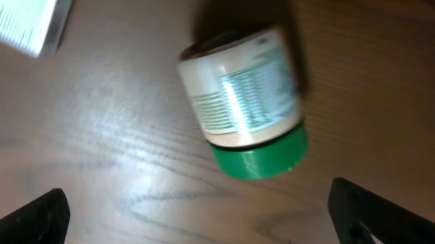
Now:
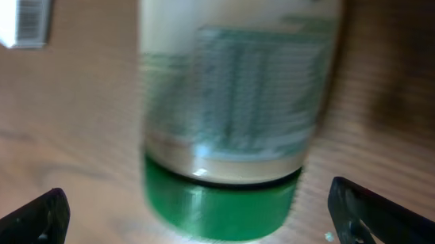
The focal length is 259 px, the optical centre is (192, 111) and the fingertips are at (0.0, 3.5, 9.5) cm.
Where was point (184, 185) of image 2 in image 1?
[242, 152]
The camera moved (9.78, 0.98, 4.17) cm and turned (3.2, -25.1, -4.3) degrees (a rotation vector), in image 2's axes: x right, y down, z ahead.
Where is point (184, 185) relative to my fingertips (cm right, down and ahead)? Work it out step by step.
Same point in image 1: (242, 152)
Lens distortion: small
Without the rotation = (242, 152) rotated by (-3.2, 25.1, 4.3) degrees = (377, 187)
Parallax in x = 377 - 184 = 193 px
Pixels from centre = 377 - 192 = 185 px
Depth = (focal length * move right - pixels from centre * move ahead) / parallax = (259 * 9.78 - 185 * 4.17) / 193 = (2533.02 - 771.45) / 193 = 1761.57 / 193 = 9.1 cm
Right of the camera = (x - centre x) * depth / focal length = (184 - 192) * 9.1 / 259 = -0.3 cm
Down from the camera = (y - centre y) * depth / focal length = (185 - 111) * 9.1 / 259 = 2.6 cm
Offset = (right, down, depth) - fingertips = (-0.3, 2.6, 9.1) - (0.0, 3.5, 9.5) = (-0.3, -0.9, -0.4) cm
Would closing now pinch that exact spot? yes
